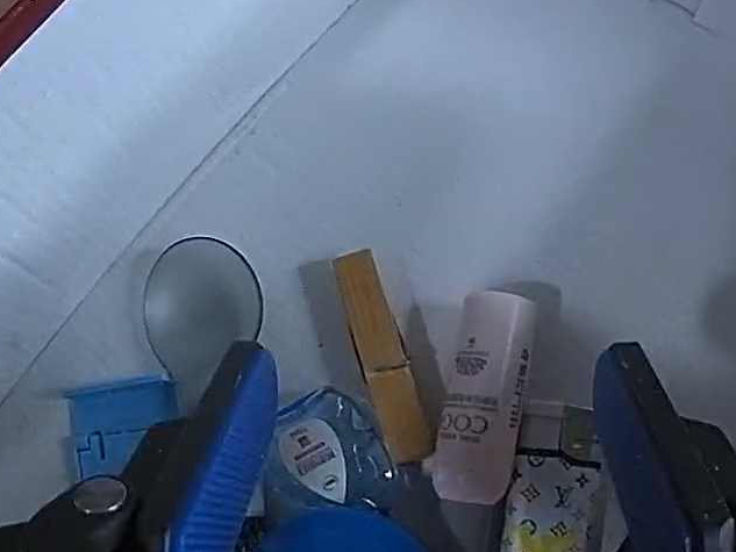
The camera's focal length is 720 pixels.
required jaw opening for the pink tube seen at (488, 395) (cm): 2
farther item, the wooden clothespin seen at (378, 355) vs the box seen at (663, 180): box
